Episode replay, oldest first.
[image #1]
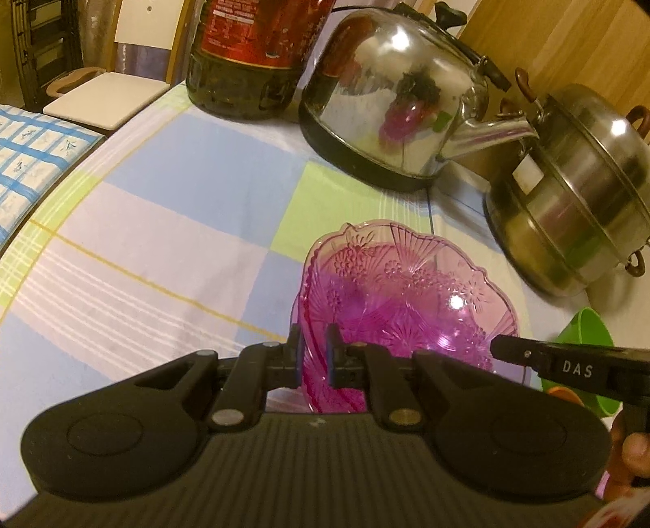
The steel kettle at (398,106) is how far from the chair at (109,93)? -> 1110 millimeters
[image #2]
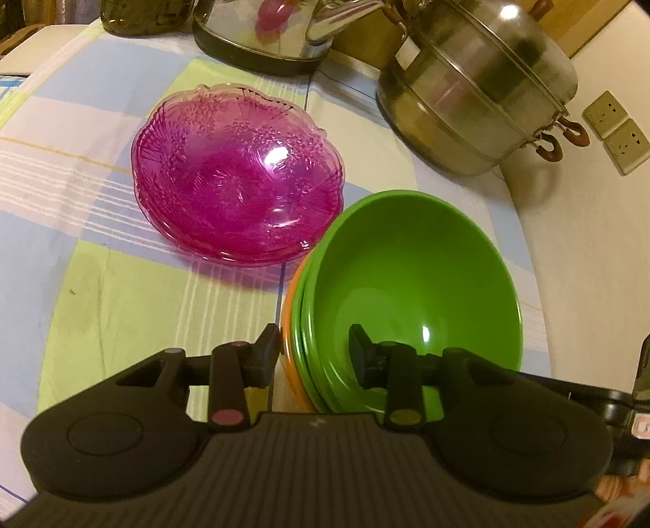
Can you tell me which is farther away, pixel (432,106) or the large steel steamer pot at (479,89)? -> Pixel (432,106)
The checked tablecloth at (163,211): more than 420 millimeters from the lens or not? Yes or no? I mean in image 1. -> No
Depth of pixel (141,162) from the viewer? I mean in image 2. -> 194 millimeters
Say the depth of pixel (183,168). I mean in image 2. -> 240 millimeters
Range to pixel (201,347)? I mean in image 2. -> 206 millimeters
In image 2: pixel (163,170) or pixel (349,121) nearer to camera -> Pixel (163,170)
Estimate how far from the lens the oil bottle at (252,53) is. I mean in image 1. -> 278 millimeters
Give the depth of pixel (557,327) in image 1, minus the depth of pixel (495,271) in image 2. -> 170 millimeters
